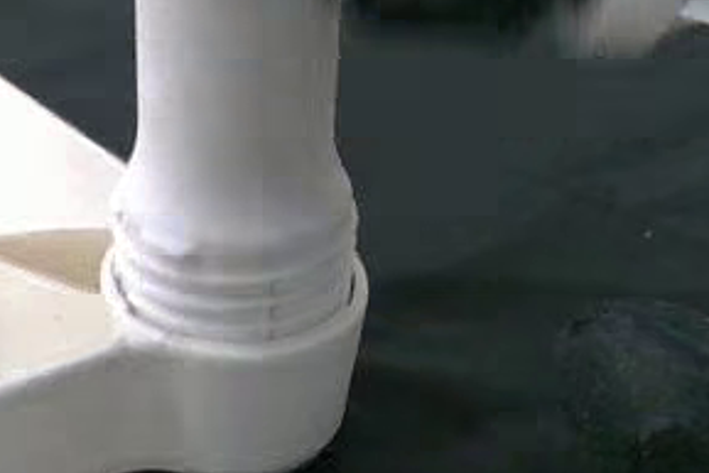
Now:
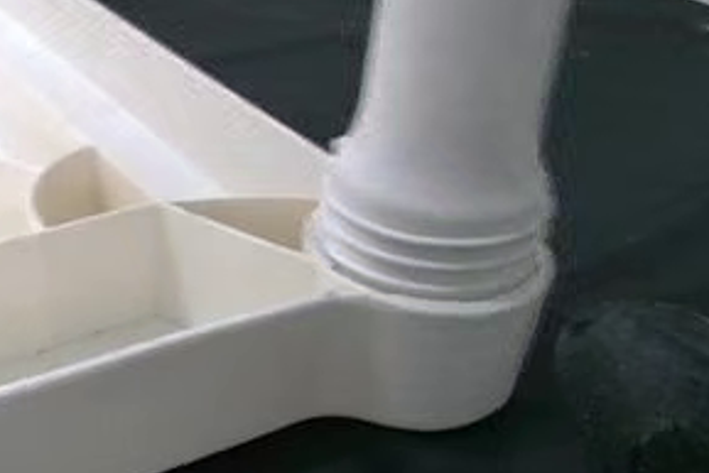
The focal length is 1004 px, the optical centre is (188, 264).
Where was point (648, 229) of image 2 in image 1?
[495, 226]
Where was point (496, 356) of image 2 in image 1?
[315, 393]
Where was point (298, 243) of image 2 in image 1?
[95, 283]
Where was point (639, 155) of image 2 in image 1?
[488, 145]
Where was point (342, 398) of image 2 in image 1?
[150, 451]
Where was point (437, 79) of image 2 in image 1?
[216, 99]
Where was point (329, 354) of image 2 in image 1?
[131, 406]
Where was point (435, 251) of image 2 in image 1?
[233, 288]
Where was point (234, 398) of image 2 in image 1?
[25, 464]
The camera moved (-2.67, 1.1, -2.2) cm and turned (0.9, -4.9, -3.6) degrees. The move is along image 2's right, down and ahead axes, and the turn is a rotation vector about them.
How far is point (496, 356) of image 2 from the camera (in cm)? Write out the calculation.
In image 1: (315, 393)
Lens distortion: small
Corrected for the turn = (315, 393) rotated by (-0.9, 4.9, 3.6) degrees = (395, 422)
Parallax in x = 395 - 496 = -101 px
Pixels from centre = 395 - 188 = 207 px
Depth = (focal length * move right - pixels from centre * move ahead) / parallax = (1004 * (-2.67) - 207 * (-2.2)) / (-101) = (-2680.68 - (-455.4)) / (-101) = -2225.28 / (-101) = 22.0 cm
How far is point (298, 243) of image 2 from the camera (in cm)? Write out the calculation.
In image 1: (95, 283)
Lens distortion: small
Corrected for the turn = (95, 283) rotated by (-0.9, 4.9, 3.6) degrees = (180, 296)
Parallax in x = 180 - 298 = -118 px
Pixels from centre = 180 - 188 = -8 px
Depth = (focal length * move right - pixels from centre * move ahead) / parallax = (1004 * (-2.67) - (-8) * (-2.2)) / (-118) = (-2680.68 - 17.6) / (-118) = -2698.28 / (-118) = 22.9 cm
